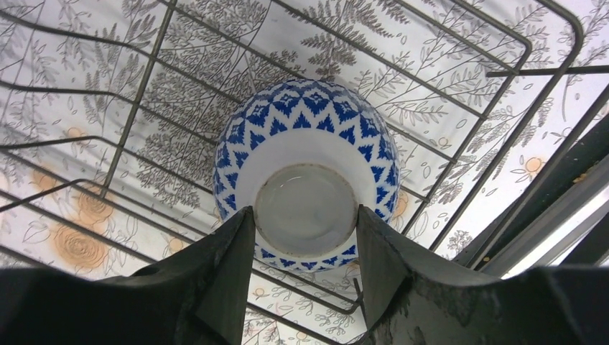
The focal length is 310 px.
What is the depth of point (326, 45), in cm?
19.9
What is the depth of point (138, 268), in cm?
24.8
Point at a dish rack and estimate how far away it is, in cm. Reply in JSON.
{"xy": [510, 72], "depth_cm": 18.1}
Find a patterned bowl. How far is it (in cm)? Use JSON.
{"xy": [305, 162], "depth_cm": 13.9}
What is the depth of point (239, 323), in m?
0.105
